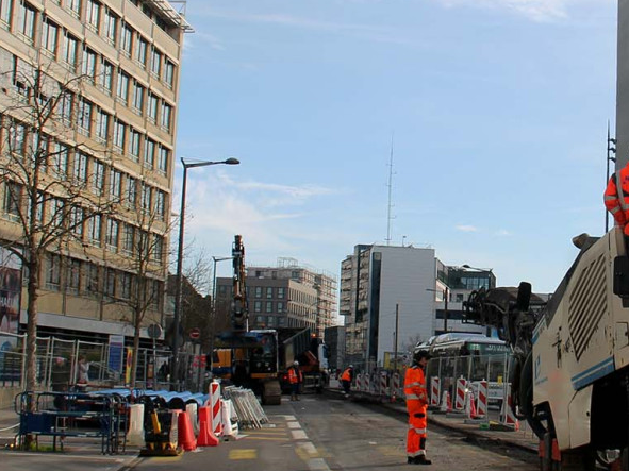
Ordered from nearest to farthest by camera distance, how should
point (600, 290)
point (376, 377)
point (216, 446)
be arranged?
point (600, 290)
point (216, 446)
point (376, 377)

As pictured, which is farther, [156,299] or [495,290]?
[156,299]

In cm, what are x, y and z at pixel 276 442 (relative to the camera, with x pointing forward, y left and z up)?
(2098, 77, -428)

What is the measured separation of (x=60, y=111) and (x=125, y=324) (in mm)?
16637

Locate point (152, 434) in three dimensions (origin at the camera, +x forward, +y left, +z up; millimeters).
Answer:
(18037, 2767, -3472)

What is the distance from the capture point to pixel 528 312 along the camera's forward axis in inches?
596

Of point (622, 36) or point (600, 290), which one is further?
point (622, 36)

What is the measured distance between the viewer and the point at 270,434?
23.6 m

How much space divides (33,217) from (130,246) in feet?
111

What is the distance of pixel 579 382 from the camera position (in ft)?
35.1

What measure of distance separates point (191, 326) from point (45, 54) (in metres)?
17.4

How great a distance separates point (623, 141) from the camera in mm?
62695

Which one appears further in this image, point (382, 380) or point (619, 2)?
point (619, 2)

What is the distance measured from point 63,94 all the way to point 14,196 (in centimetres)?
295

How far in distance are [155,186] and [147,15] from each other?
1089 cm

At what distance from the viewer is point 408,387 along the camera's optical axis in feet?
55.5

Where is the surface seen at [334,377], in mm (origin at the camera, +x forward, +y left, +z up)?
(74132, -1527, -10447)

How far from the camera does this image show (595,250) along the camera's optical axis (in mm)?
10480

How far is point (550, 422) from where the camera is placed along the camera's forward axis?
12.5 meters

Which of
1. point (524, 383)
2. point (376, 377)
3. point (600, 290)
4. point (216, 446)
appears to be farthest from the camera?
point (376, 377)

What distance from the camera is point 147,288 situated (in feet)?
169

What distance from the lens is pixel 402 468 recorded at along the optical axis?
1539 centimetres

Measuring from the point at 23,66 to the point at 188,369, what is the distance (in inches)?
652
